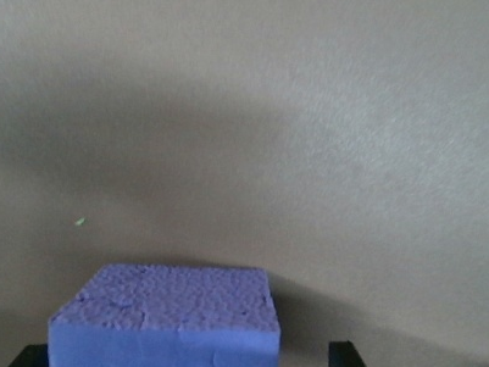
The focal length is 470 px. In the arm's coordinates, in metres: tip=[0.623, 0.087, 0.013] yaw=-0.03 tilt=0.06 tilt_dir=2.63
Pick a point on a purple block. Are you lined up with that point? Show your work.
Purple block: pixel (165, 365)
Where the gripper would land: (191, 349)
Error right in the image ≈ -0.002 m
Error up in the image ≈ 0.017 m, after correcting for the viewing angle (in raw pixels, the point is below the landing spot)
Image right, in the arm's axes = (cos(yaw), sin(yaw)) = (cos(-0.03), sin(-0.03)) = (1.000, -0.030)
Image up, in the arm's axes = (-sin(yaw), cos(yaw)) = (0.030, 1.000)
Move = error right × image right + error up × image up = -0.002 × (1.000, -0.030) + 0.017 × (0.030, 1.000) = (-0.001, 0.017) m
New position = tip + move = (0.623, 0.087) + (-0.001, 0.017) = (0.622, 0.104) m
Length of the move = √((-0.001)² + 0.017²) = 0.017 m
Lined up (within 0.02 m)? 0.017 < 0.02, so yes
